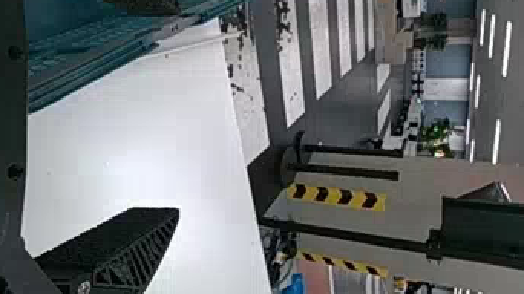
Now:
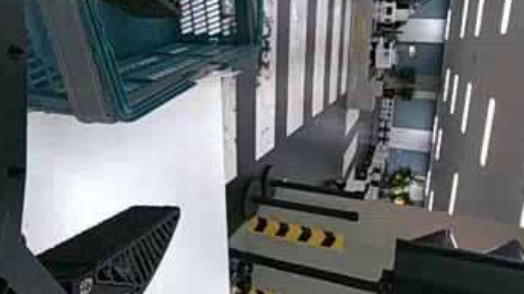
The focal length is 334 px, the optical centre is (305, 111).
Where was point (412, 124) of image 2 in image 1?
[447, 73]
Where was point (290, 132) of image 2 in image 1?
[320, 95]
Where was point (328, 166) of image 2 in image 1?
[363, 125]
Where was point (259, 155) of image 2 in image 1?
[290, 122]
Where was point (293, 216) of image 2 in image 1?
[331, 180]
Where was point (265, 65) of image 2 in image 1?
[286, 27]
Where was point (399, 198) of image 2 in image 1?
[438, 150]
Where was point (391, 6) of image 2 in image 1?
out of view
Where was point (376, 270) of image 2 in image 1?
[422, 228]
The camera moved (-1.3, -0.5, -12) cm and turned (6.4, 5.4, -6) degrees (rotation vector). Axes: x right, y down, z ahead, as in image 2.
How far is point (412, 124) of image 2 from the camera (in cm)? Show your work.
Match in image 1: (447, 73)
Lens distortion: small
With the camera's turn undone = (447, 73) rotated by (-6.4, -5.4, 6) degrees = (412, 124)
Parallax in x = 412 - 412 = 0 px, too small to triangulate
Depth: about 1322.2 cm
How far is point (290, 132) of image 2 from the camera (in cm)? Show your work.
Match in image 1: (320, 95)
Lens distortion: small
With the camera's turn undone = (320, 95) rotated by (-6.4, -5.4, 6) degrees = (288, 132)
Parallax in x = 288 - 290 = -2 px, too small to triangulate
Depth: about 355.4 cm
